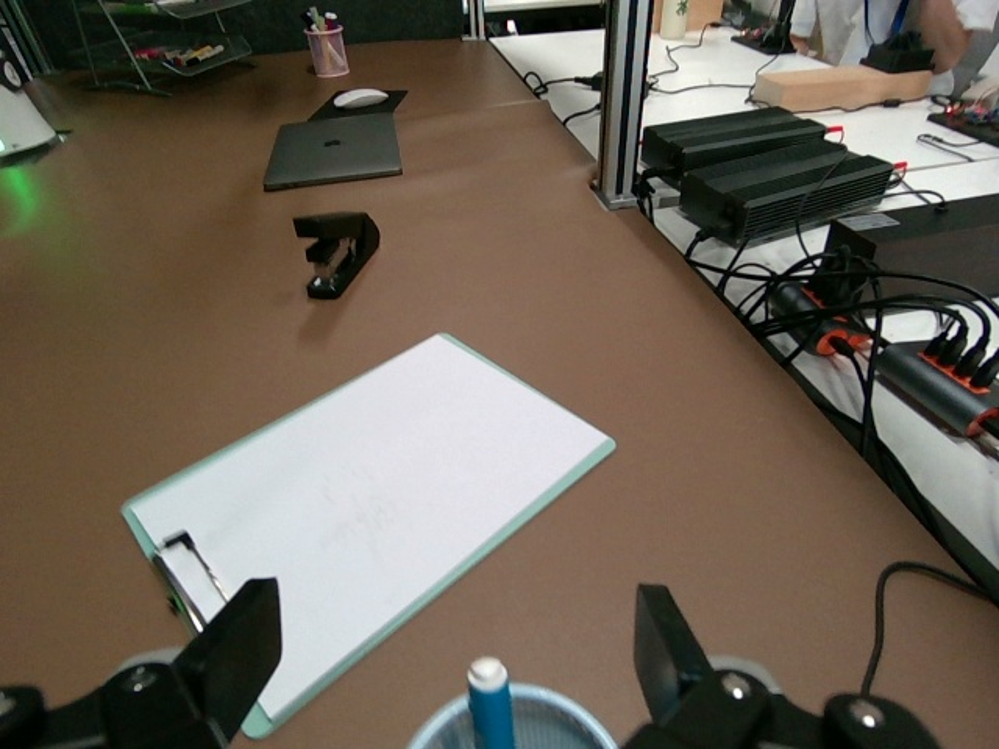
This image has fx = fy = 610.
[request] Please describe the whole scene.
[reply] A brown desk holds a clipboard with white paper, a black stapler, a closed laptop, a mouse and a pink pen cup, with a blue marker in a mesh cup close to the camera. To the right, a white table is crowded with black electronic boxes and tangled cables, and a person is partly visible behind it. Two black gripper fingers show at the bottom of the view.
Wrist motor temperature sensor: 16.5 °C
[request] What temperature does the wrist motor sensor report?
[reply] The wrist motor sensor reports 16.5 °C.
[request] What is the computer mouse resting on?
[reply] The mouse is resting on a dark mouse pad.
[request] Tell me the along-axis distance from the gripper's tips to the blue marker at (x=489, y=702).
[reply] 5.1 cm.
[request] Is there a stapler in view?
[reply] Yes, there is.
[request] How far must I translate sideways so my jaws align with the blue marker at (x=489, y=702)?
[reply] Right 0.6 cm.
